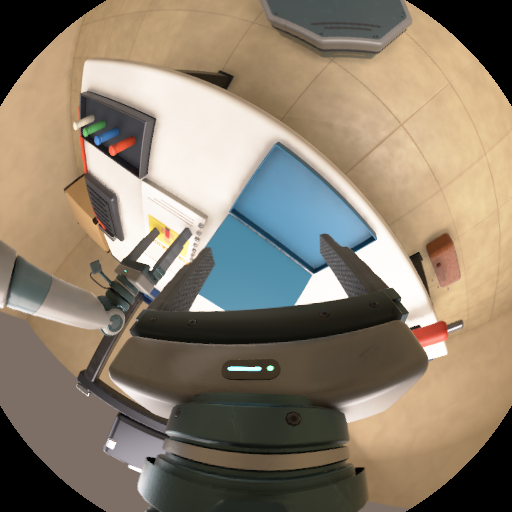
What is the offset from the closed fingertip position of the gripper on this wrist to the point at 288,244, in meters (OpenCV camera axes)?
(0.054, -0.016, 0.145)

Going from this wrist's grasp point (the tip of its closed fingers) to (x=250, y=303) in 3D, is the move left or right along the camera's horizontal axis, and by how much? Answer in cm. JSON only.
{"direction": "left", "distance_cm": 2.2}

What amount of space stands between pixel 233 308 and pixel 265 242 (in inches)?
5.51

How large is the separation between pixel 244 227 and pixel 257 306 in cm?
15.4

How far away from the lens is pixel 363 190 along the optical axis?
2.783 feet

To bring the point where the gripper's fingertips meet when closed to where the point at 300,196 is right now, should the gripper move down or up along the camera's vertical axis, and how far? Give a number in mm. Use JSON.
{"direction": "up", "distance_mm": 87}

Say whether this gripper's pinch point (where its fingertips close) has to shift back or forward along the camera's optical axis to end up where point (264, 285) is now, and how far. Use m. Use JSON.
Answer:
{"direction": "forward", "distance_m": 0.133}

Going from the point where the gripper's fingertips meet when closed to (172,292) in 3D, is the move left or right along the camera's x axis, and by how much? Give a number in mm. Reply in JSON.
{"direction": "left", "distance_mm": 74}

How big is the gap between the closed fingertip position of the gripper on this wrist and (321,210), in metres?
0.132

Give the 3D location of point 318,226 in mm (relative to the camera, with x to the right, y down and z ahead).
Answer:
(109, -51, 295)

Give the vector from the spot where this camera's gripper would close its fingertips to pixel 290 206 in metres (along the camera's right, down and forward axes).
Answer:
(0.047, -0.076, 0.080)

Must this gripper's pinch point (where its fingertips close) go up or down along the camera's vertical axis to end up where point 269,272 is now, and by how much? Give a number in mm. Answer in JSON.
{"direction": "down", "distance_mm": 39}

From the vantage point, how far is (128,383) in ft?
0.142

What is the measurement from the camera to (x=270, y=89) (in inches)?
24.37

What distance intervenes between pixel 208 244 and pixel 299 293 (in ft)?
0.681

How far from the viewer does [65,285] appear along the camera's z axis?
0.555ft

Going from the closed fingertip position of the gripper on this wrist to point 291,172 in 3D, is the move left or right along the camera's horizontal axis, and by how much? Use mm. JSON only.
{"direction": "right", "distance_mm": 42}

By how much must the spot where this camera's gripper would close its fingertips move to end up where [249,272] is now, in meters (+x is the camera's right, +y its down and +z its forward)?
(-0.023, 0.038, 0.126)

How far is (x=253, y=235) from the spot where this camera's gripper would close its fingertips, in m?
0.134

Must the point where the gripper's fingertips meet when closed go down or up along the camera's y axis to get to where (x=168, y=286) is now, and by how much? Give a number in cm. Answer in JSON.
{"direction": "down", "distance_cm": 3.2}
